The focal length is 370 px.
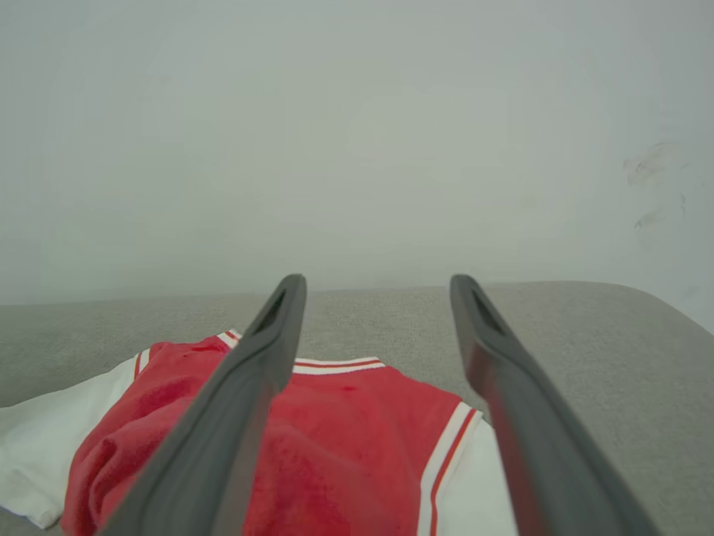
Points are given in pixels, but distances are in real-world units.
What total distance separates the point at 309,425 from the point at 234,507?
181 millimetres

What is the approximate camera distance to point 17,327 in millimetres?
433

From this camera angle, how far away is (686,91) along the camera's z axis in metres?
0.47

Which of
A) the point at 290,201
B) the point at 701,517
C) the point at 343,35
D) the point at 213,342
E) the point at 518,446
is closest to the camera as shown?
the point at 518,446

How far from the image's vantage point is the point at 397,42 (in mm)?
479

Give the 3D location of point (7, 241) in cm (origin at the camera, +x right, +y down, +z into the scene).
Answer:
(-62.2, -4.7, 64.6)

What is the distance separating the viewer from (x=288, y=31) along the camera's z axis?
48.3 cm

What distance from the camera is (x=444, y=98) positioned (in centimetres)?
50.4

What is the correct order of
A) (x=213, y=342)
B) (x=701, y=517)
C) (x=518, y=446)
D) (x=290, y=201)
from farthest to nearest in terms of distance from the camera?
(x=290, y=201) → (x=213, y=342) → (x=701, y=517) → (x=518, y=446)

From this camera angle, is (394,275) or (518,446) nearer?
(518,446)

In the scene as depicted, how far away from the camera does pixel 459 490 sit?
21.1 cm

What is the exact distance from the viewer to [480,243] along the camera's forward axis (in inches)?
23.22

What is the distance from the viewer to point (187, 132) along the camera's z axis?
0.55 m

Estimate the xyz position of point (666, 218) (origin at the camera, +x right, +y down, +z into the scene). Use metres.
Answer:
(0.499, -0.080, 0.551)

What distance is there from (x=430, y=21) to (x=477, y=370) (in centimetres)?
52.3

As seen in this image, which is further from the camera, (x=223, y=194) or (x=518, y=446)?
(x=223, y=194)

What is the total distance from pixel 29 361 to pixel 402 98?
531 mm

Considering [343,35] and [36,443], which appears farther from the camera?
[343,35]

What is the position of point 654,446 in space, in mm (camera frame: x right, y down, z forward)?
(198, 119, 226)

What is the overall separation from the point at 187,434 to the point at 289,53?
54.1cm

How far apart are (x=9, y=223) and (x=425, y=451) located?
0.79m

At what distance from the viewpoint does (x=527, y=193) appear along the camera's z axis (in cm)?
55.1

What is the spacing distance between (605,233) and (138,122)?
0.75 m
